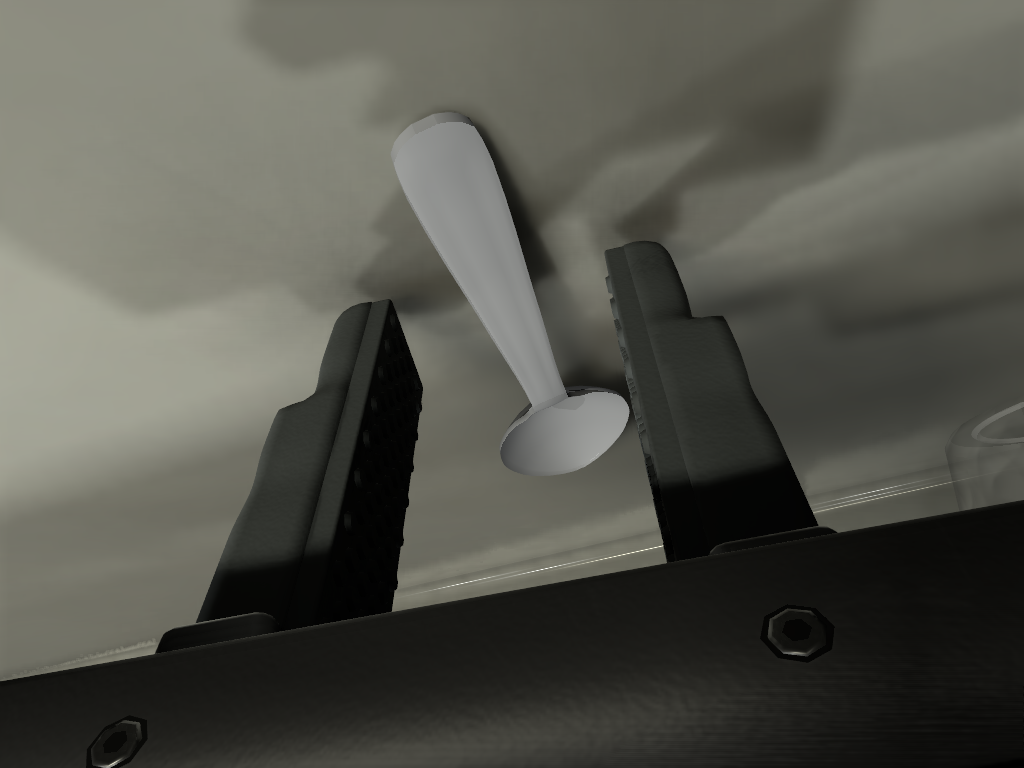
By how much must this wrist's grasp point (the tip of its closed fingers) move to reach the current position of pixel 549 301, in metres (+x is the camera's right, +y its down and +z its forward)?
(0.008, -0.005, 0.016)

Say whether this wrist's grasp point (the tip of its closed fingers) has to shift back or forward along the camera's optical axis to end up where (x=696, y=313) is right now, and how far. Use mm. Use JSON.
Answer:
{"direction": "forward", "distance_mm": 32}

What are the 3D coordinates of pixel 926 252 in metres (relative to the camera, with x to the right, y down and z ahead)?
(0.084, -0.027, 0.174)

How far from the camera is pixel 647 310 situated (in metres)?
0.124

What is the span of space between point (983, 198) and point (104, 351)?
165mm

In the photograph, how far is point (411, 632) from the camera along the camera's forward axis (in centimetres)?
6.6

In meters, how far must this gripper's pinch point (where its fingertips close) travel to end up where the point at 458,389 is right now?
0.055

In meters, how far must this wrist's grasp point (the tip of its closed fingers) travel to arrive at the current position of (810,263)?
0.064

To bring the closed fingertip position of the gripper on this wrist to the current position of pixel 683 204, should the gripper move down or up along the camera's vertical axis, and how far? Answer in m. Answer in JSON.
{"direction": "up", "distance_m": 0.019}

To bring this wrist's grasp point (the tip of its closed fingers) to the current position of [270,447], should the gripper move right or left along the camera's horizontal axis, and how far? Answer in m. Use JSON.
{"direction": "left", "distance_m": 0.033}

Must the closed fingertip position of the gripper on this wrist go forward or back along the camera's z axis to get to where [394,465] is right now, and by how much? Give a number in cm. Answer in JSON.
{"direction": "back", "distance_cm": 2.3}

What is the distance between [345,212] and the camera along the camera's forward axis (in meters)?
0.130

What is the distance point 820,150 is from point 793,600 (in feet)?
0.311

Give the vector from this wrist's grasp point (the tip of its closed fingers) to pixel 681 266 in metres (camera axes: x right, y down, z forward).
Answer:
(0.033, -0.011, 0.011)

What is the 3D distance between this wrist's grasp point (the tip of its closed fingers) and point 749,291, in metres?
0.057

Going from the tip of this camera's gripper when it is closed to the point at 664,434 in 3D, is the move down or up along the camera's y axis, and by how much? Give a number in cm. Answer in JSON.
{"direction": "down", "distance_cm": 1.7}

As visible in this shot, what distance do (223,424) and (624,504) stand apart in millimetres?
190

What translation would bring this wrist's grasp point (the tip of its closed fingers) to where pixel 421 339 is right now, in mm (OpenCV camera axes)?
(-18, 2, 23)

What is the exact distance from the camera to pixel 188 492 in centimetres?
24.7

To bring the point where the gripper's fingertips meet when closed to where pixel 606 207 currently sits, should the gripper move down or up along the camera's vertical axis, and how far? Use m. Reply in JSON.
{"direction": "up", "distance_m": 0.018}
